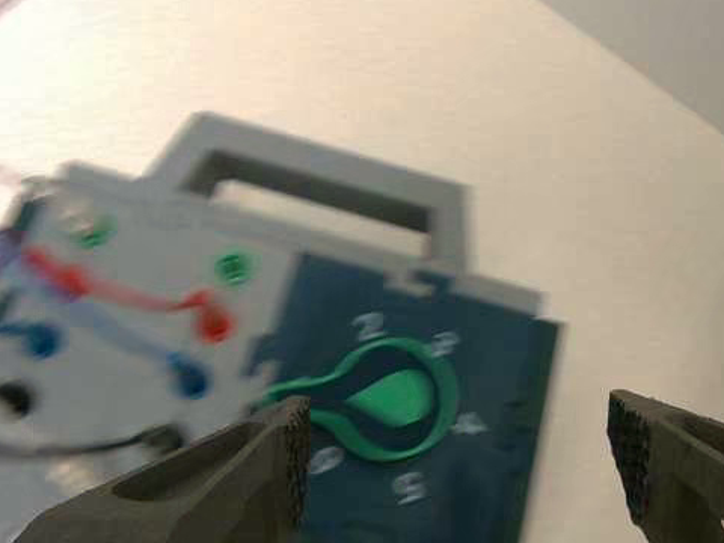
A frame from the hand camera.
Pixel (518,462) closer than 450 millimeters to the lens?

Yes.

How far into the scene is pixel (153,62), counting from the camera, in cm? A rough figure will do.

38

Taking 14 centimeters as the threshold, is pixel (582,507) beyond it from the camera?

Yes.

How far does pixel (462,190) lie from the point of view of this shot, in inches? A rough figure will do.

11

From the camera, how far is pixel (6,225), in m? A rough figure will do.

0.26

